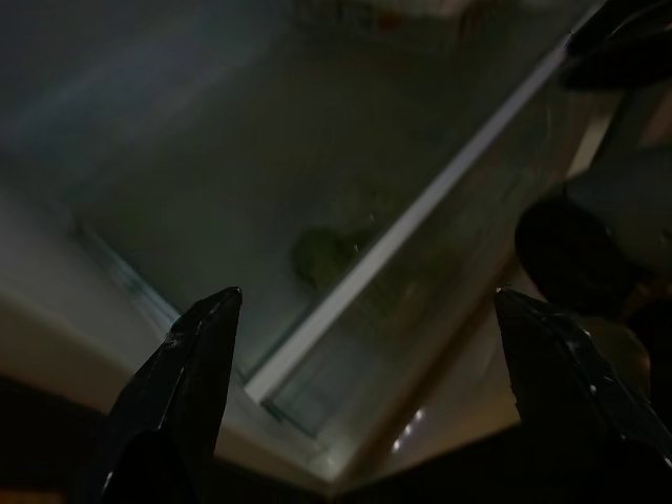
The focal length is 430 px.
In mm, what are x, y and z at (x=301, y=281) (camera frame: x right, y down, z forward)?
(-39, 34, 443)

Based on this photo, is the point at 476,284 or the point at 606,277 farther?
the point at 476,284

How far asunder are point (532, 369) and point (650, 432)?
2.7 centimetres

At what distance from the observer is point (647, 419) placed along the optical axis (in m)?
0.065

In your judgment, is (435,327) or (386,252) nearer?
(386,252)

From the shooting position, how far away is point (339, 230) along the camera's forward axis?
0.459 meters

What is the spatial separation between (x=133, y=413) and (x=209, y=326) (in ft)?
0.075

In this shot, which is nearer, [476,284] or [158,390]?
[158,390]

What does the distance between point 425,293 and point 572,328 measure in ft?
1.232

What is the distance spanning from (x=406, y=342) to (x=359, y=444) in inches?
4.49

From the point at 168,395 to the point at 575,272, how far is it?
11.74 inches

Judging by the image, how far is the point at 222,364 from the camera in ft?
0.298

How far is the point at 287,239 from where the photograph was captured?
1.488 feet

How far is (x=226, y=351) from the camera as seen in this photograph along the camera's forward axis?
94mm

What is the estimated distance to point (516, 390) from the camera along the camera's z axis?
0.098 meters

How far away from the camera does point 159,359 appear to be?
7.6 centimetres

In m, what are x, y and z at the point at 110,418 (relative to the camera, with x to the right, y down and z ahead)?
(-0.035, 0.026, 0.066)

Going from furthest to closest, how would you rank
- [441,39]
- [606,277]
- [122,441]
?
[441,39], [606,277], [122,441]

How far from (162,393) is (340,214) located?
1.317ft

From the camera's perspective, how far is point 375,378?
43.8 cm

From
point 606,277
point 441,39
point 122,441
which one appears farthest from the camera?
point 441,39

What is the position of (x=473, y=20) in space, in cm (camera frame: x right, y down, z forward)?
(12.3, -21.1, 39.6)

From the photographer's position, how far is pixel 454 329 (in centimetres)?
51.1
